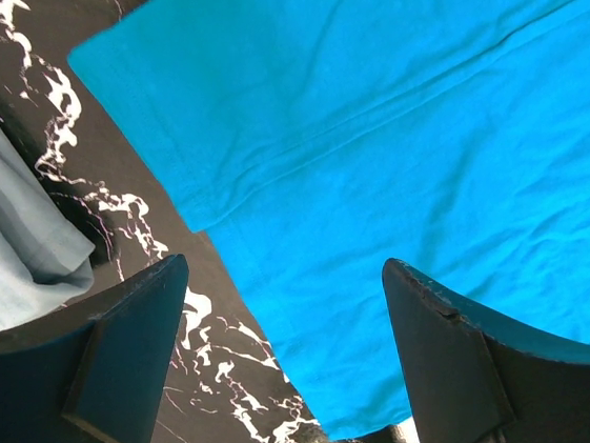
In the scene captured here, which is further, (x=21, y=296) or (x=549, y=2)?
(x=21, y=296)

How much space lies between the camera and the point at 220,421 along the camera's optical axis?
0.329 meters

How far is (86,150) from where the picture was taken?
23.9 centimetres

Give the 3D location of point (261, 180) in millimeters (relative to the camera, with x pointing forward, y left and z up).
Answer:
(243, 20, 24)

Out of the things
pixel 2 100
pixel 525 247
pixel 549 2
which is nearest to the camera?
pixel 549 2

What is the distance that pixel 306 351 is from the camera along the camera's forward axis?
29.5 centimetres

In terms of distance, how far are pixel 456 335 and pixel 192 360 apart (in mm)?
255

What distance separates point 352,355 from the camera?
0.295 metres

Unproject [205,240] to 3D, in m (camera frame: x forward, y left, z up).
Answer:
(0.262, 0.057, -0.012)

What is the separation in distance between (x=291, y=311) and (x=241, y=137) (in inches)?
4.88

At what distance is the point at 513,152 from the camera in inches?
9.19

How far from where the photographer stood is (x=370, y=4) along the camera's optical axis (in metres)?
0.203

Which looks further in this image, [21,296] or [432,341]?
[21,296]

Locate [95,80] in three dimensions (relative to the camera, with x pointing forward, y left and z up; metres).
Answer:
(0.213, 0.106, 0.075)

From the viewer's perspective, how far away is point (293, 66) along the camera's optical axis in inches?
8.50

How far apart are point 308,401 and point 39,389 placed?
0.918 ft

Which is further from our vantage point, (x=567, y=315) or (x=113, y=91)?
(x=567, y=315)

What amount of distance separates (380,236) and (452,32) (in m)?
0.121

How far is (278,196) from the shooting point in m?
0.248

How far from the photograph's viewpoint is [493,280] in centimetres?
26.9

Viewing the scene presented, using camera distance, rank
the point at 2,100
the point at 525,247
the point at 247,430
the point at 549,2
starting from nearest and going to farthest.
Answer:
1. the point at 549,2
2. the point at 2,100
3. the point at 525,247
4. the point at 247,430

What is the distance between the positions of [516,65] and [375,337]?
0.189 metres
